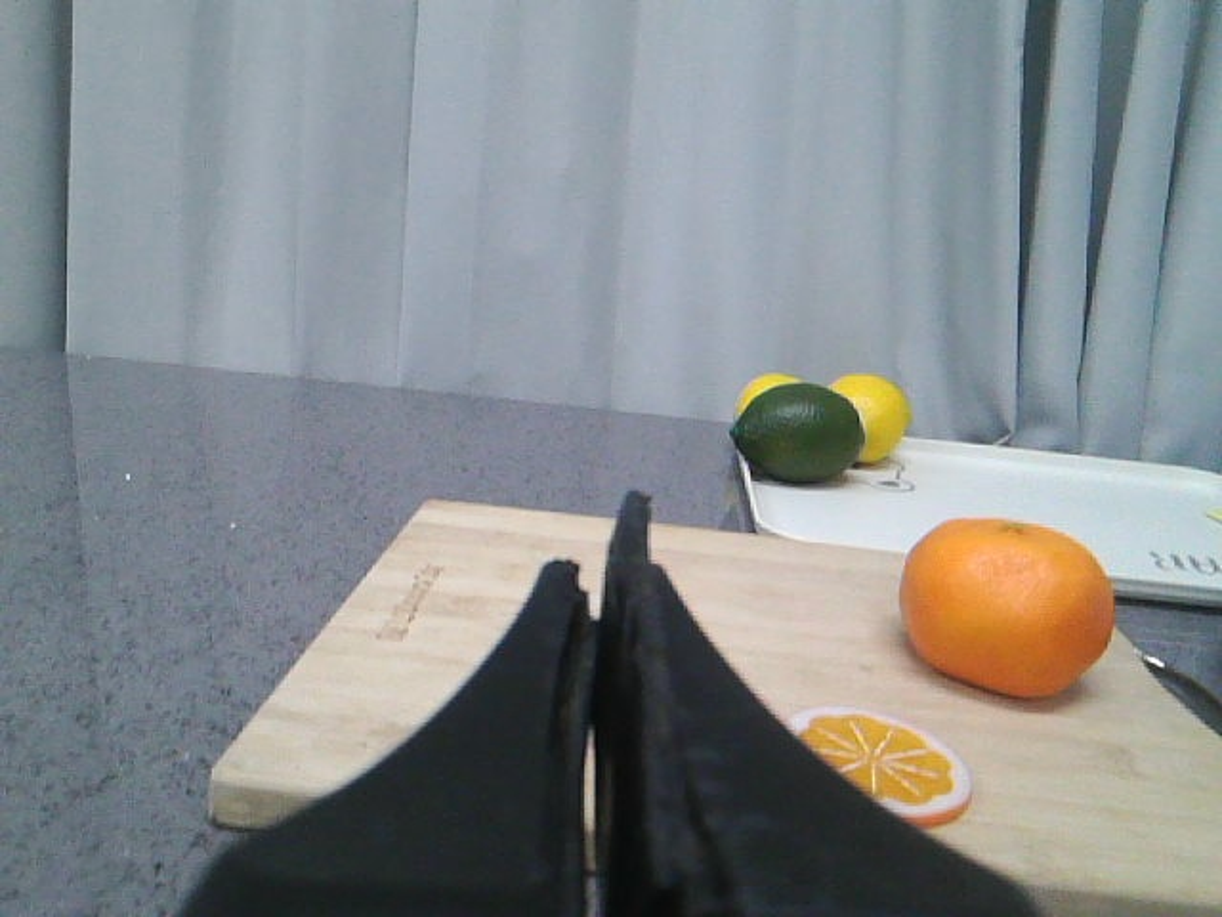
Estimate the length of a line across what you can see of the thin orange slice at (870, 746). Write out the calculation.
Physical span ≈ 5.7 cm
Edge pixels: (814, 708), (965, 809)
Span in the image = √((965 − 814)² + (809 − 708)²) = 182 px
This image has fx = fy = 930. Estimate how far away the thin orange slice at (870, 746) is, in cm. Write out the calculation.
Depth = focal length × physical span ÷ span in the image = 930 × 5.7 ÷ 182 = 29.1 cm
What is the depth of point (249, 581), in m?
0.418
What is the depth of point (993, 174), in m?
0.738
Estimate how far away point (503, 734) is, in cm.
7.7
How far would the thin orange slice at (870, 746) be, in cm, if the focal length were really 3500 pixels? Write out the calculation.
Depth = focal length × physical span ÷ span in the image = 3500 × 5.7 ÷ 182 = 109.6 cm
